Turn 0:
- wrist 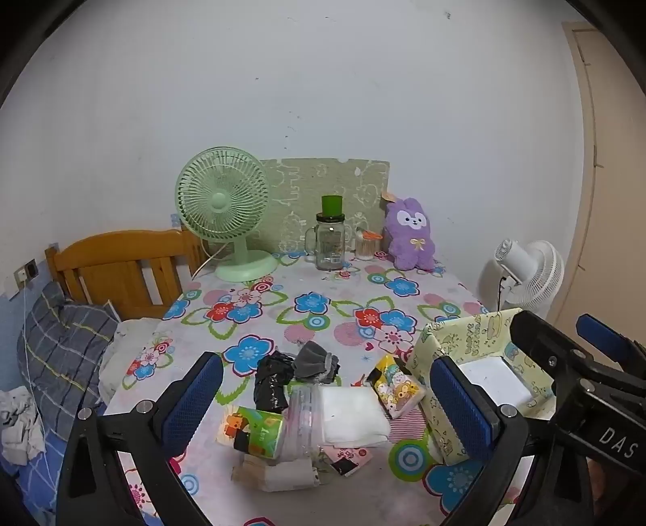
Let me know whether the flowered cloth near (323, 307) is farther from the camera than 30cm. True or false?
true
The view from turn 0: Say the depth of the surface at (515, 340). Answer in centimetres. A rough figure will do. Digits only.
9
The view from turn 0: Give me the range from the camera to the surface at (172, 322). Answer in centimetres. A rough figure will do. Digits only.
43
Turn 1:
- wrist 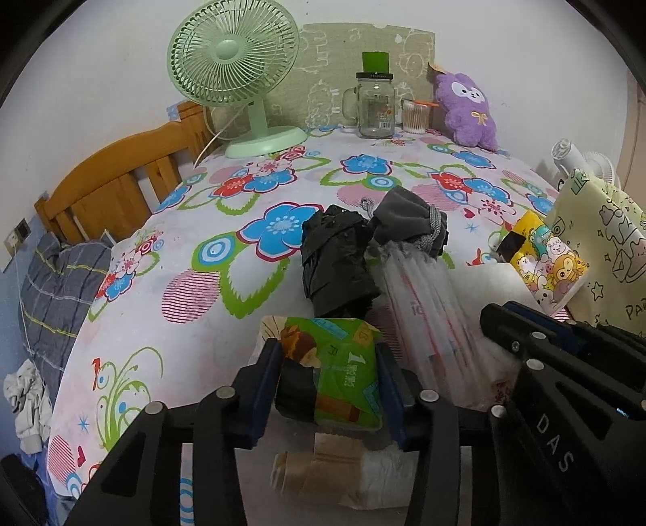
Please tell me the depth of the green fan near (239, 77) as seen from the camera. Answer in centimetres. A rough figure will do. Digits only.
26
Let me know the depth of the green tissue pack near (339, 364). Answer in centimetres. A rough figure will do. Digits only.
10
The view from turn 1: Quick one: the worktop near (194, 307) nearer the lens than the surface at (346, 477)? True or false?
false
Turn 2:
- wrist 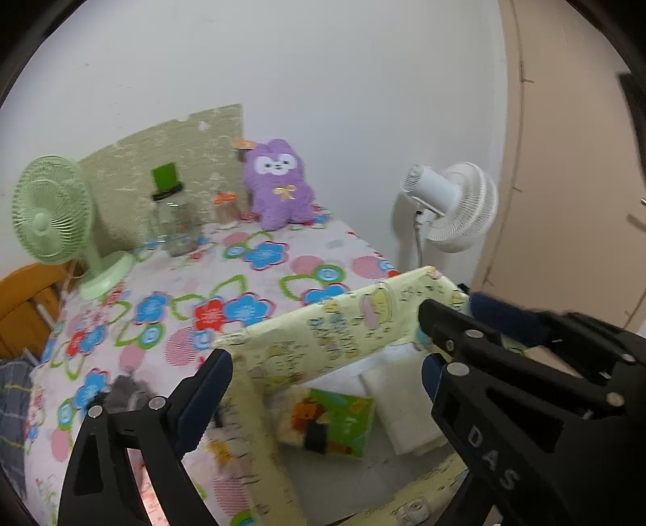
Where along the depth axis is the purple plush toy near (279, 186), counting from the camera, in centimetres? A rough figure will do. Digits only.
47
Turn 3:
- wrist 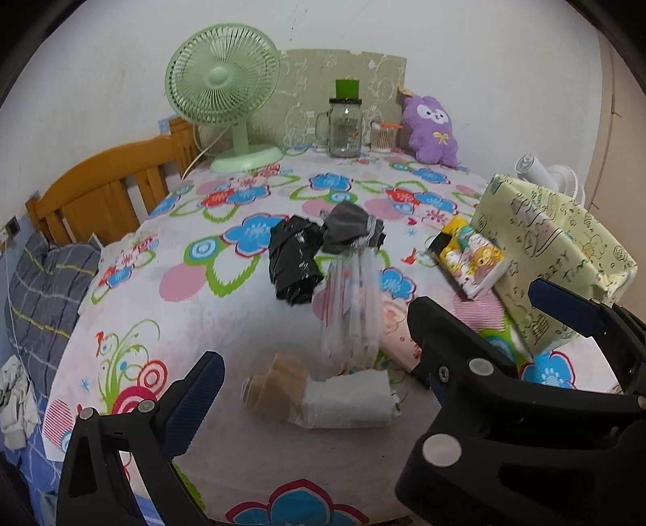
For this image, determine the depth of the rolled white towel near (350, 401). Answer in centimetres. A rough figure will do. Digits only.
13
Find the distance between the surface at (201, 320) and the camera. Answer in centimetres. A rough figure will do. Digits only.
19
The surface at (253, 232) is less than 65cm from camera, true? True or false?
true
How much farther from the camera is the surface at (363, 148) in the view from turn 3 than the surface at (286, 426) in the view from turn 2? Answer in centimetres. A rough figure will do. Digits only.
41
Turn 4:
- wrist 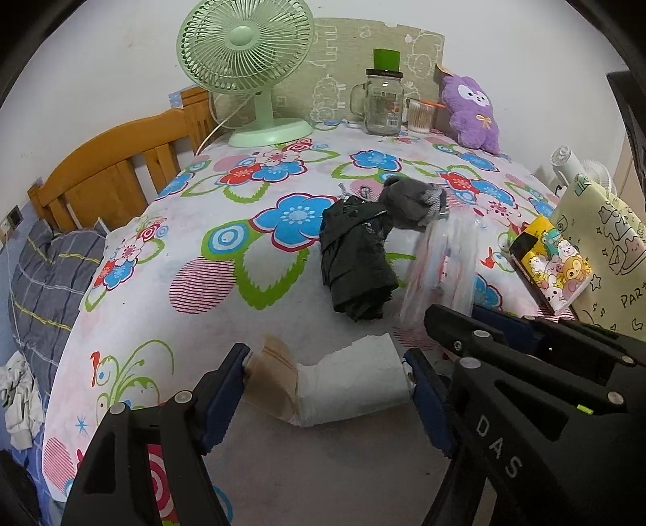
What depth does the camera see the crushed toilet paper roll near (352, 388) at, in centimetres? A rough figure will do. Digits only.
10
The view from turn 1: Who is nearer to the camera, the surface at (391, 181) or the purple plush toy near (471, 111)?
surface at (391, 181)
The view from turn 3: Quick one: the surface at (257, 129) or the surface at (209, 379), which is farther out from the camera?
surface at (257, 129)
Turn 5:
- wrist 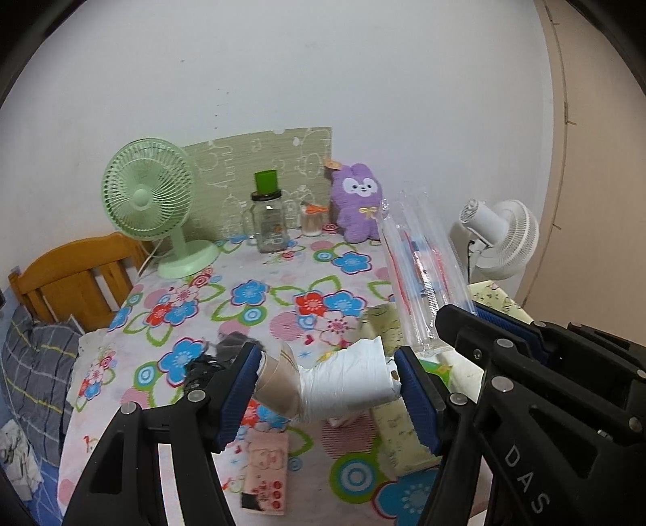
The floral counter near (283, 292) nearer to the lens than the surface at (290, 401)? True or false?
false
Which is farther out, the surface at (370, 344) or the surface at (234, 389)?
surface at (370, 344)
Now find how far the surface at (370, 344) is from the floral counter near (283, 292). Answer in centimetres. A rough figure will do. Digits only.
34
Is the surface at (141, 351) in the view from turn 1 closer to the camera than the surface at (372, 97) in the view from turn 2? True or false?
true
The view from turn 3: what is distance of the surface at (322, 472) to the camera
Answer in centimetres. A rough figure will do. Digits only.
11
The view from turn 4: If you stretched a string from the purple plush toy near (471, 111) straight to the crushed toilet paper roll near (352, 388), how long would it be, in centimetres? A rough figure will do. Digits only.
58
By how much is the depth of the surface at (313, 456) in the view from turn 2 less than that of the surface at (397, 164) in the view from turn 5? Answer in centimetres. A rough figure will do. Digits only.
48
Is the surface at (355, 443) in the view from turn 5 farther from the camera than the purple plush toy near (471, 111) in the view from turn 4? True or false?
false
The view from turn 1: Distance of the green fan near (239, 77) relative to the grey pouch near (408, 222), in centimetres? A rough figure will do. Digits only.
35
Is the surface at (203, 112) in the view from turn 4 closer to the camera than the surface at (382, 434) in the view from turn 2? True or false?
false
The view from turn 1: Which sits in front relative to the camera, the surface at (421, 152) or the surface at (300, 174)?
surface at (300, 174)
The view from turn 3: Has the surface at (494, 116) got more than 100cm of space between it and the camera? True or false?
false
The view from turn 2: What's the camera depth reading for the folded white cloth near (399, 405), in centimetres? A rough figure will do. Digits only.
18
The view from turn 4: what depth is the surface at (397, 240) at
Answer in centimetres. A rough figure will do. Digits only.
20
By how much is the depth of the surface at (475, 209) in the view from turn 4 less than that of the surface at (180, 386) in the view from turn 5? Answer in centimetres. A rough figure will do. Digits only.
4
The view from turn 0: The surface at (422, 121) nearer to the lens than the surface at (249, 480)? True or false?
false
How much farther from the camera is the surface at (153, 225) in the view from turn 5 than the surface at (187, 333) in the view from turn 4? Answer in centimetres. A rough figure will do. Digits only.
25
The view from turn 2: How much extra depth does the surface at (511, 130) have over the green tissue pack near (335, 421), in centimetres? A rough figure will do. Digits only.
50
